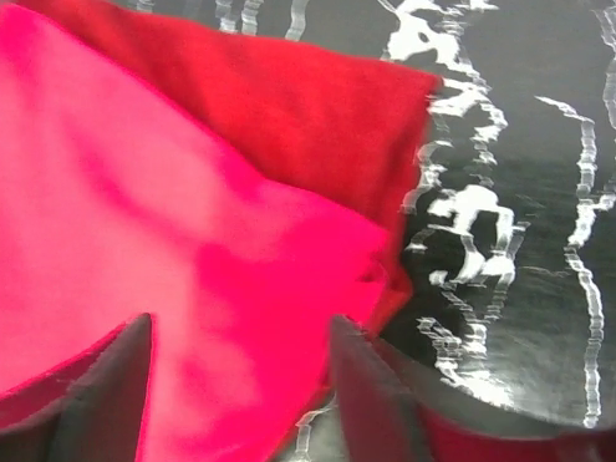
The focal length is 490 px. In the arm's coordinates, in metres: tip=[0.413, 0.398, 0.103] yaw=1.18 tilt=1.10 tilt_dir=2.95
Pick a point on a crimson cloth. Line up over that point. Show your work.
Crimson cloth: pixel (70, 206)
Going straight down, the gripper lands at: (284, 334)
Error right in the image ≈ -0.101 m
Error up in the image ≈ 0.061 m
Image right, in the arm's axes = (cos(yaw), sin(yaw)) = (cos(1.18), sin(1.18)) = (0.381, 0.925)
Image up, in the arm's axes = (-sin(yaw), cos(yaw)) = (-0.925, 0.381)
Move = error right × image right + error up × image up = -0.101 × (0.381, 0.925) + 0.061 × (-0.925, 0.381) = (-0.095, -0.070) m
Goal = tip + move = (0.413, 0.398) + (-0.095, -0.070) = (0.318, 0.328) m
Distance to move = √((-0.095)² + (-0.070)²) = 0.118 m
Already lined up (within 0.02 m)? 0.118 ≥ 0.02, so no
